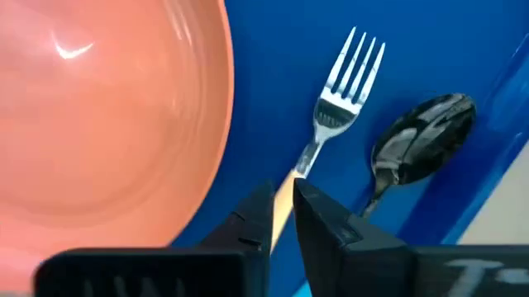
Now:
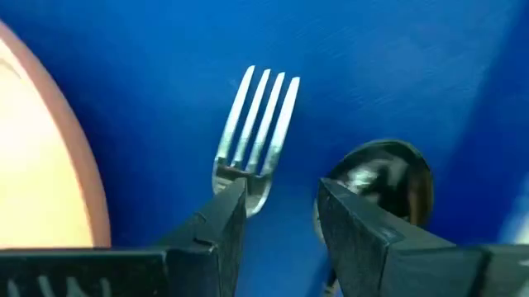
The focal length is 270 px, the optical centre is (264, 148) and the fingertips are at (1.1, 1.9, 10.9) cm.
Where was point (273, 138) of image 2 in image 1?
[363, 86]
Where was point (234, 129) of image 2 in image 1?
[337, 75]
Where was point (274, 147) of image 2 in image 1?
[363, 93]
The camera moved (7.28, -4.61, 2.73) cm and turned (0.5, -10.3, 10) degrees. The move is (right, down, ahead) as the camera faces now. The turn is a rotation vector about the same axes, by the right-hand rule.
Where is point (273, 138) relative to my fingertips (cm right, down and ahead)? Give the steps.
In image 1: (363, 86)
Lens distortion: small
With the camera's turn undone = (363, 86) rotated by (-0.5, 10.3, -10) degrees = (408, 61)
Parallax in x = 408 − 273 = 135 px
Pixels from centre = 408 − 264 = 144 px
Depth = (focal length × move right − pixels from centre × move ahead) ÷ parallax = (270 × 7.28 − 144 × 2.73) ÷ 135 = (1965.6 − 393.12) ÷ 135 = 1572.48 ÷ 135 = 11.6 cm
Right of the camera = (x − centre x) × depth ÷ focal length = (273 − 264) × 11.6 ÷ 270 = 0.4 cm
Down from the camera = (y − centre y) × depth ÷ focal length = (138 − 148) × 11.6 ÷ 270 = -0.4 cm
From the fingertips = (right, down, depth) − fingertips = (0.4, -0.4, 11.6) − (1.1, 1.9, 10.9) = (-0.7, -2.3, 0.7) cm
Between the fingers? no
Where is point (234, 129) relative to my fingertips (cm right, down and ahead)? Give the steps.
In image 1: (337, 75)
Lens distortion: small
With the camera's turn undone = (337, 75) rotated by (-0.5, 10.3, -10) degrees = (377, 56)
Parallax in x = 377 − 234 = 143 px
Pixels from centre = 377 − 264 = 113 px
Depth = (focal length × move right − pixels from centre × move ahead) ÷ parallax = (270 × 7.28 − 113 × 2.73) ÷ 143 = (1965.6 − 308.49) ÷ 143 = 1657.11 ÷ 143 = 11.6 cm
Right of the camera = (x − centre x) × depth ÷ focal length = (234 − 264) × 11.6 ÷ 270 = -1.3 cm
Down from the camera = (y − centre y) × depth ÷ focal length = (129 − 148) × 11.6 ÷ 270 = -0.8 cm
From the fingertips = (right, down, depth) − fingertips = (-1.3, -0.8, 11.6) − (1.1, 1.9, 10.9) = (-2.4, -2.7, 0.7) cm
Between the fingers? no
